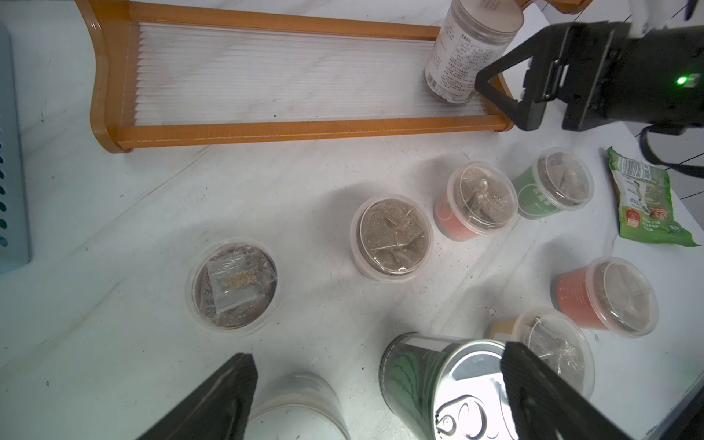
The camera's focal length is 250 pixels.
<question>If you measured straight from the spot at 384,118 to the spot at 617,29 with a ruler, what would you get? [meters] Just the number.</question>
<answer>0.223</answer>
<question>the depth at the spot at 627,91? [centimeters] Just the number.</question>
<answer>16.4</answer>
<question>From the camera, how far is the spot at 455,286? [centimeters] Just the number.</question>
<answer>28.5</answer>
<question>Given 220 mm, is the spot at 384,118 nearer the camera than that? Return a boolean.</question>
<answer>False</answer>
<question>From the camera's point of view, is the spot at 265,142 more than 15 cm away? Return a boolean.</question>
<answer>True</answer>
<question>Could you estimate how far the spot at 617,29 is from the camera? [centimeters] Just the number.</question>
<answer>16.0</answer>
